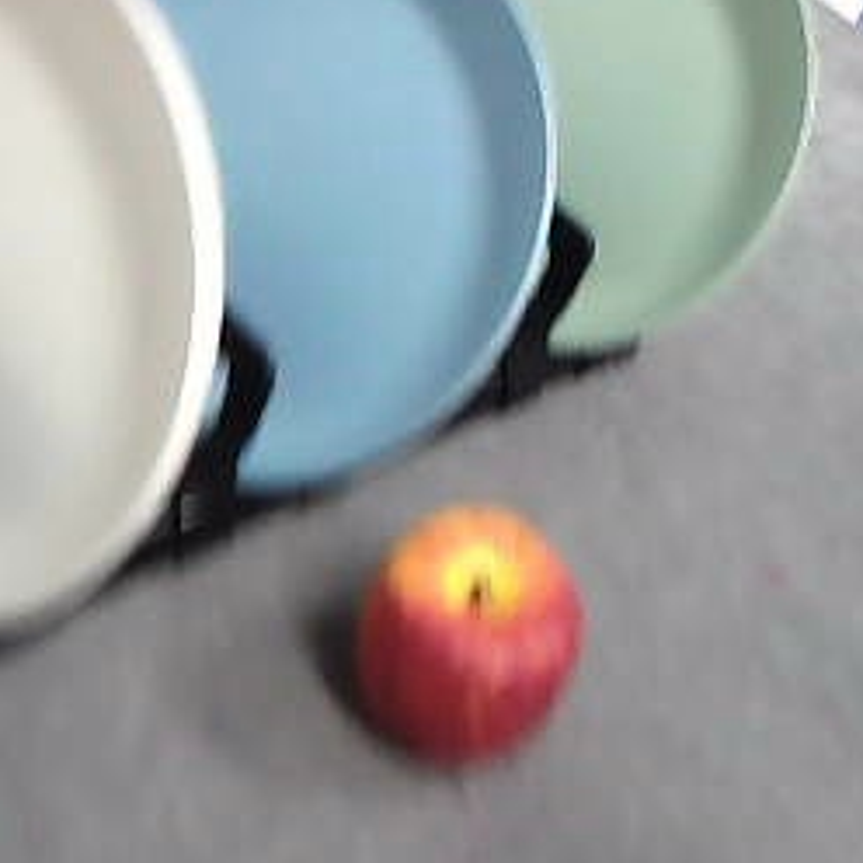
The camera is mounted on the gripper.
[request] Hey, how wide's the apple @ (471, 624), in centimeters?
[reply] Around 6.5 cm
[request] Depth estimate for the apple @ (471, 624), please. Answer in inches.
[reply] Around 18.4 in
